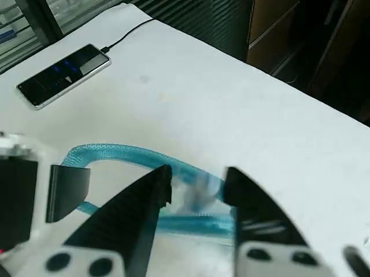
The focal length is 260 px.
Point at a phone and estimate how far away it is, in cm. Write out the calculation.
Pixel: (63, 75)
Edge pixels: (25, 97), (102, 53)
Apparent size = √((102 - 25)² + (97 - 53)²) = 89 px
Actual size ≈ 15.8 cm
Distance from the camera = focal length × actual size / apparent size = 260 × 15.8 / 89 = 46.2 cm
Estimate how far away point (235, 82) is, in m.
0.454
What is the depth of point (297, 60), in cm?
132.2
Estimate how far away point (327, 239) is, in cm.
30.9
